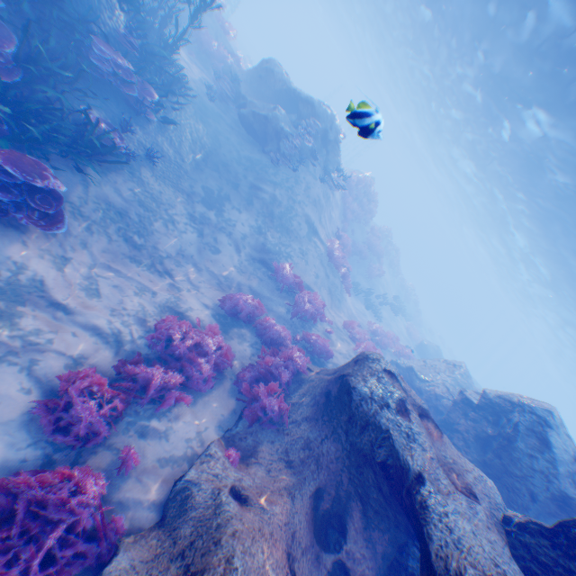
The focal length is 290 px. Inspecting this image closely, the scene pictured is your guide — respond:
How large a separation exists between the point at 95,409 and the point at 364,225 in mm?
23334

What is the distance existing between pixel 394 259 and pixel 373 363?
2859 centimetres

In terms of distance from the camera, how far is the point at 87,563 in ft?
12.7

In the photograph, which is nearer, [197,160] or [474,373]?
[197,160]

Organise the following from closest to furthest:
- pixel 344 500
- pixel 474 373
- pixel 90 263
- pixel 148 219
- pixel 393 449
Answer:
pixel 393 449
pixel 344 500
pixel 90 263
pixel 148 219
pixel 474 373

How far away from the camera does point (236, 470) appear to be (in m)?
5.64

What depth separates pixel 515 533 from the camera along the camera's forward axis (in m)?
4.42

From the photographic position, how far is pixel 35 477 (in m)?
4.01

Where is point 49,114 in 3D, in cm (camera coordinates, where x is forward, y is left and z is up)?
(689, 571, 414)

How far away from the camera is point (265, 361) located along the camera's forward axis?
8.12 meters

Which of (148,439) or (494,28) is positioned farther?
(494,28)

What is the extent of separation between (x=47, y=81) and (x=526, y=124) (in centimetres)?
2170

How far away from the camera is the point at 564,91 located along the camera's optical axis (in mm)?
12227

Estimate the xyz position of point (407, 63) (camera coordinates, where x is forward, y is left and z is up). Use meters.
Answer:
(27.78, -11.50, 21.66)

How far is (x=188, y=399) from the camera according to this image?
625cm

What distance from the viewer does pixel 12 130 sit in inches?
241

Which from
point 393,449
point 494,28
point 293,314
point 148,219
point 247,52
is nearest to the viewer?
point 393,449

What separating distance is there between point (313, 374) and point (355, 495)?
3.24m

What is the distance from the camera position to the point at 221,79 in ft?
50.6

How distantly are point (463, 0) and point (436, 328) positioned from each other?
157 feet

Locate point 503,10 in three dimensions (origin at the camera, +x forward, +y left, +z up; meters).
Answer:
(12.67, -9.48, 12.22)

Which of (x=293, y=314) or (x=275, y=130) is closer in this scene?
(x=293, y=314)

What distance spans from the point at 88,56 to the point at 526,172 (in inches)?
954
